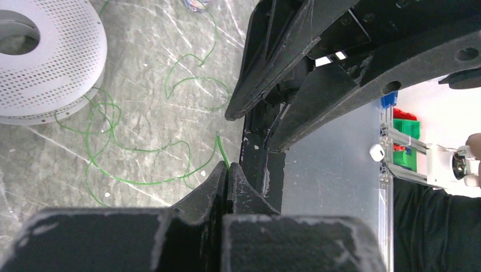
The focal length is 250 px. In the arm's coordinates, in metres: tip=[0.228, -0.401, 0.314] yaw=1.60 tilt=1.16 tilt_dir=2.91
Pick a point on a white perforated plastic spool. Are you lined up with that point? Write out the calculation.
White perforated plastic spool: at (49, 76)
Spot straight below the gripper: (145, 178)
Gap right in the picture: about -0.135 m
Gap up in the picture: about 0.118 m
Picture right, in the arm's axes = (cos(yaw), sin(yaw)) = (cos(1.60), sin(1.60)) = (-0.029, 1.000)
Picture up, in the arm's axes = (-sin(yaw), cos(yaw)) = (-1.000, -0.029)
Move = gap right * picture right + gap up * picture up = -0.135 * (-0.029, 1.000) + 0.118 * (-1.000, -0.029) = (-0.114, -0.138) m
New position = tip + move = (0.228, -0.401) + (-0.114, -0.138) = (0.114, -0.539) m
Distance to move = sqrt((-0.114)^2 + (-0.138)^2) = 0.179 m
Lined up (within 0.02 m)? 0.179 >= 0.02, so no
